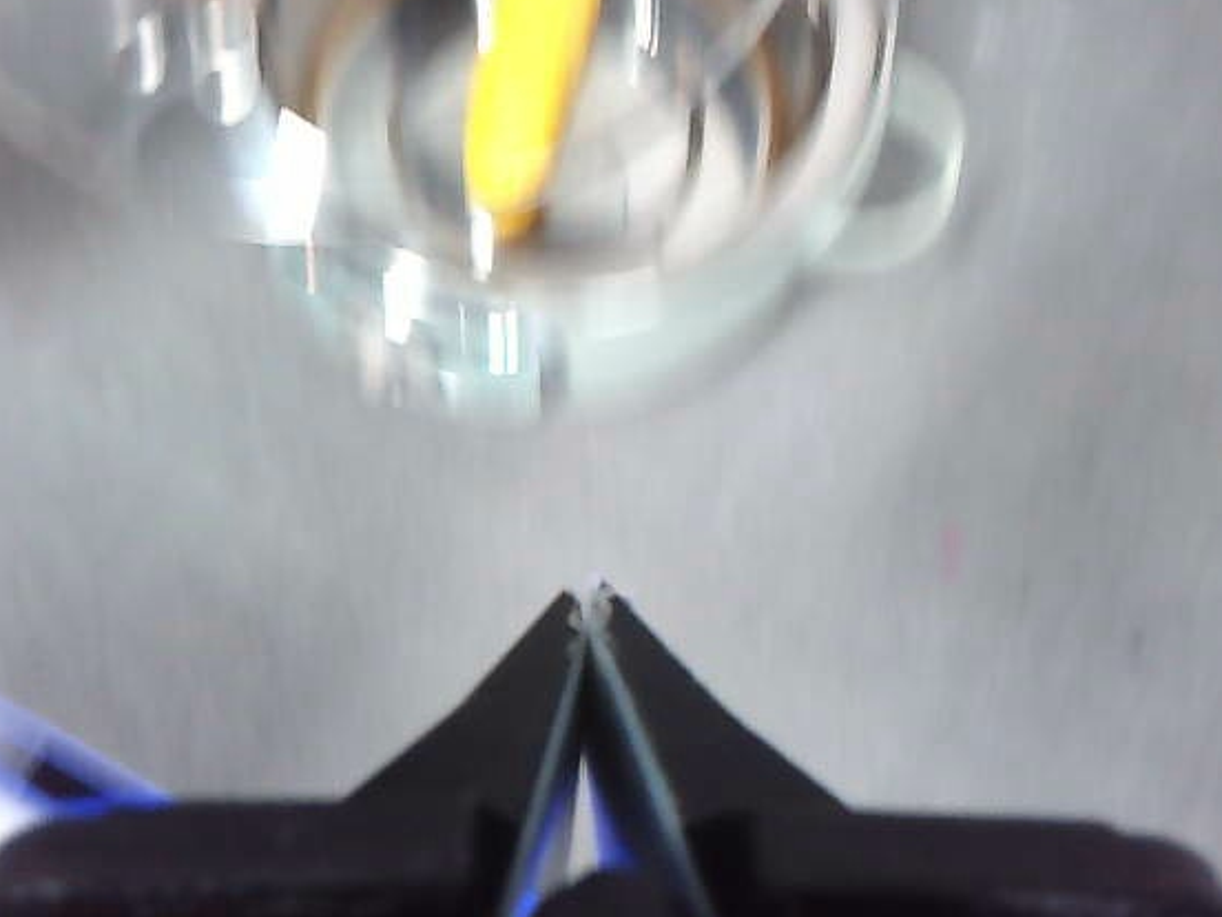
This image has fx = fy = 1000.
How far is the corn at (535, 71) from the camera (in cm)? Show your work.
Physical size ≈ 4.4 cm
Edges: (474, 60), (580, 80)
Size in the image = √((580 − 474)² + (80 − 60)²) = 108 px
Depth = focal length × physical size / size in the image = 1000 × 4.4 / 108 = 40.7 cm
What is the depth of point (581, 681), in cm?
10.7
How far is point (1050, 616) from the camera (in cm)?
43.6
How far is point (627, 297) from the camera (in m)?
0.328
